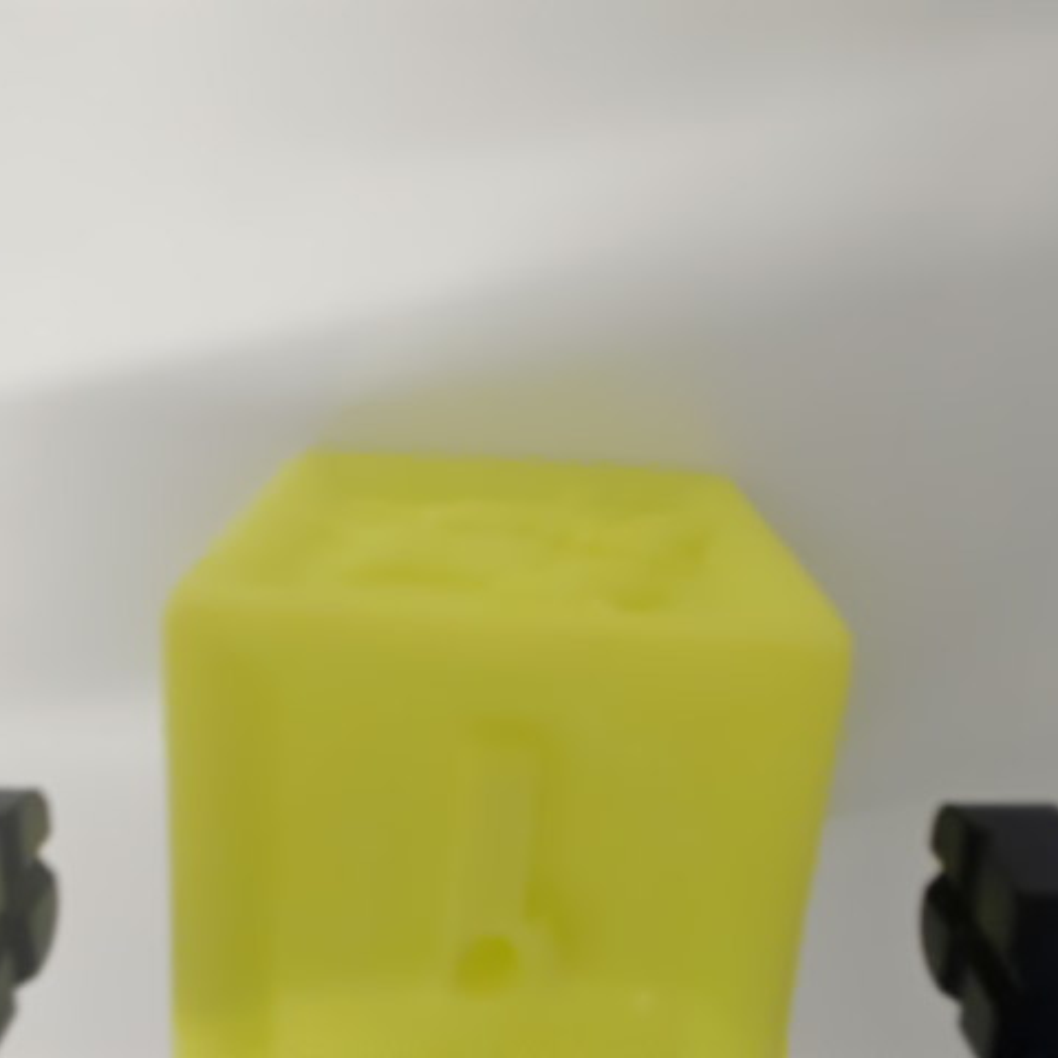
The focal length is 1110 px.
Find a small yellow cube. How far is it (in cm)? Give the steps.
Location: (505, 715)
Endpoints: (170, 756), (834, 756)
Apparent size = 834 - 170 = 664 px
Real size: about 5.4 cm
Depth = focal length * real size / apparent size = 1110 * 5.4 / 664 = 9.0 cm
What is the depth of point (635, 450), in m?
0.14
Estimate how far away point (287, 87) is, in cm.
12.5
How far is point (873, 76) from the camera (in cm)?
12.5
